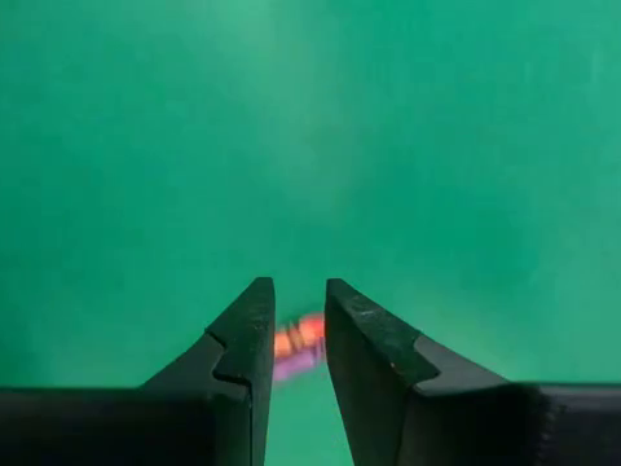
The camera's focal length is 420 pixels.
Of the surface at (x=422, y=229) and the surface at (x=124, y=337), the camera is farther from the surface at (x=124, y=337).
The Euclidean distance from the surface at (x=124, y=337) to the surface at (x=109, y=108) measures 11.4 cm.
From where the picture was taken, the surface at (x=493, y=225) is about 16.8 cm away.
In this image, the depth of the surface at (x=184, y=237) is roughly 19.3 cm.
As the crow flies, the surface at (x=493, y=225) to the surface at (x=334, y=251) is 6.2 cm.
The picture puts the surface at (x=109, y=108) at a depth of 19.5 cm.
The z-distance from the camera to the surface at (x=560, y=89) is 16.0 cm.
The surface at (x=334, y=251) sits 18.0 cm from the camera.
